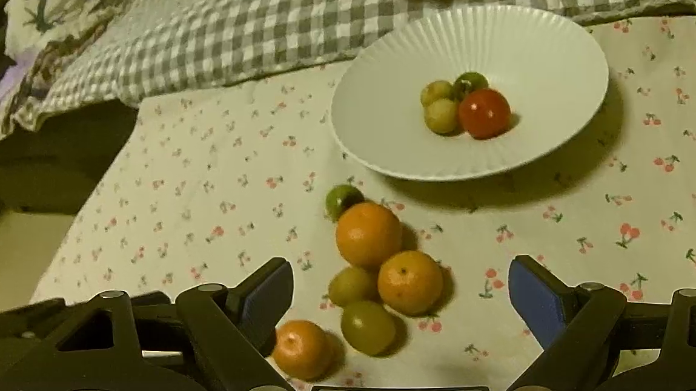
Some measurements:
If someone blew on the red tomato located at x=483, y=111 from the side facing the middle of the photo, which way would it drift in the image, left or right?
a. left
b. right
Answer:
b.
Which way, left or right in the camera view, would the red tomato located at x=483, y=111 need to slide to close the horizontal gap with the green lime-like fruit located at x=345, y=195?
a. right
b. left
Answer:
b.
